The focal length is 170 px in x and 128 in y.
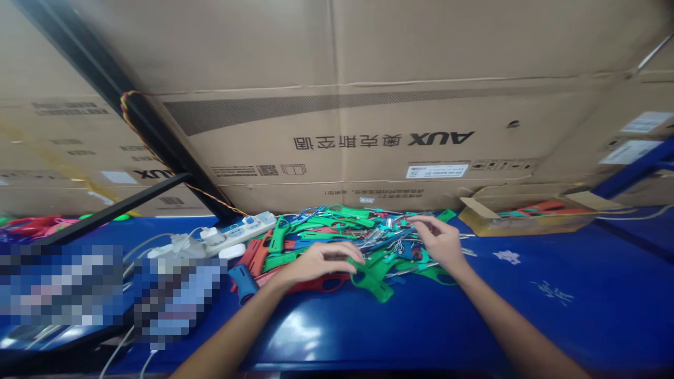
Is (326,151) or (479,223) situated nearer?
(326,151)

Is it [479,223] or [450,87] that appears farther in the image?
[479,223]

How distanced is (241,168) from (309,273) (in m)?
0.359

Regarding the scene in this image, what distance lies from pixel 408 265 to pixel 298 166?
40.9 cm

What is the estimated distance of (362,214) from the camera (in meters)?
0.507

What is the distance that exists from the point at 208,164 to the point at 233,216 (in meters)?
0.235

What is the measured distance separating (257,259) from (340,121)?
45.7 centimetres

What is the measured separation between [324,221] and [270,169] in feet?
0.796

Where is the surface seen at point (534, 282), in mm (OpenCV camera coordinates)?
(407, 261, 360)

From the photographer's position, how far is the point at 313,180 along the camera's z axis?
18.06 inches

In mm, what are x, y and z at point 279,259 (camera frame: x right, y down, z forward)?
(-152, 224, 409)

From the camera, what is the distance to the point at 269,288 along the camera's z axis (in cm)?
27.7

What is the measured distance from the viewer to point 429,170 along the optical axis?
428mm

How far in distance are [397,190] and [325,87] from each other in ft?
1.199

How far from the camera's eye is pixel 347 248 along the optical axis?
29.3 centimetres

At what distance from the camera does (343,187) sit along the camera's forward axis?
0.482 meters

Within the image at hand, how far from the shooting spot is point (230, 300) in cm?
33.9

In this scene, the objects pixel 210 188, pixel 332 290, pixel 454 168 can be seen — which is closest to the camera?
pixel 332 290

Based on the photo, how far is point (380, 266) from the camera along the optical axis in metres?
0.373

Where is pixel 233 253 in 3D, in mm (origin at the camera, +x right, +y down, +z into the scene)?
(-278, 214, 430)

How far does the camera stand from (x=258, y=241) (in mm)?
454

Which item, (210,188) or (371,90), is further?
(210,188)

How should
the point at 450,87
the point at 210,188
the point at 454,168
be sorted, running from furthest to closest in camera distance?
1. the point at 210,188
2. the point at 454,168
3. the point at 450,87
